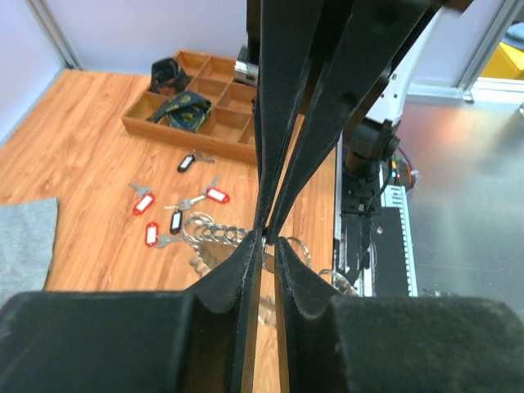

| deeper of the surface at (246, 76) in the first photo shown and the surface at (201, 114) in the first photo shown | the surface at (201, 114) in the first photo shown |
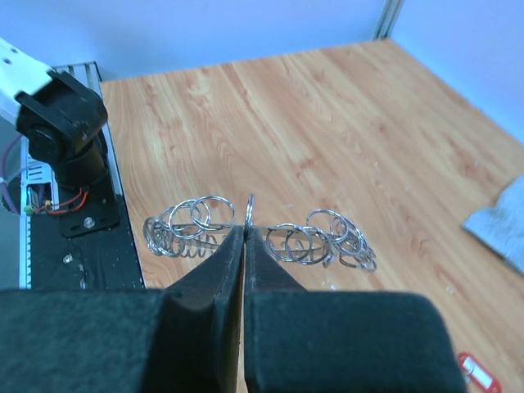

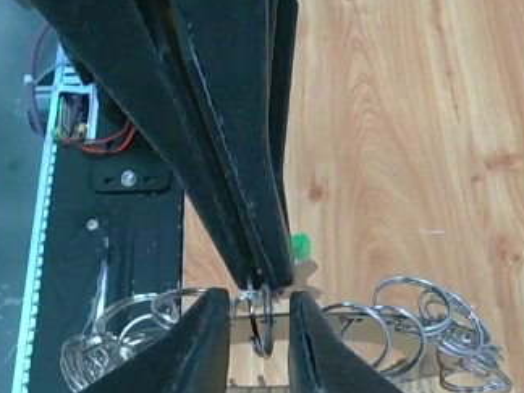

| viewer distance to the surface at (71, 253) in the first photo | 536 mm |
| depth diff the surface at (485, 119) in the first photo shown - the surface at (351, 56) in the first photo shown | 598 mm |
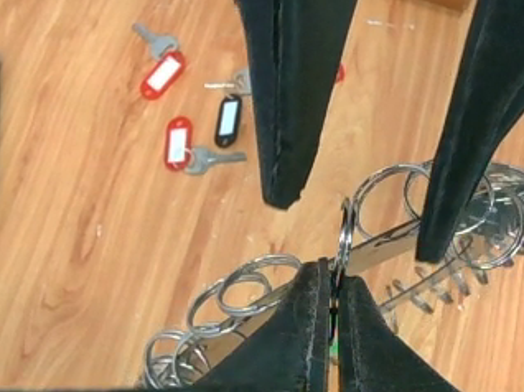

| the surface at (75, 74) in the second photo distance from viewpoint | 618 mm |
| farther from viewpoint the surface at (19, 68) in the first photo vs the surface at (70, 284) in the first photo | the surface at (19, 68) in the first photo |
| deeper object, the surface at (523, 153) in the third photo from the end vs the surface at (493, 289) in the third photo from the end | the surface at (523, 153) in the third photo from the end |
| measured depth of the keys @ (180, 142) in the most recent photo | 548 mm |
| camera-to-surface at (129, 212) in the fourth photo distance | 541 mm |
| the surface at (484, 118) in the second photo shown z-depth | 640 mm |
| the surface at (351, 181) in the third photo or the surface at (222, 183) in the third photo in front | the surface at (222, 183) in the third photo |
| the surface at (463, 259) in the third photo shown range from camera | 519 mm |
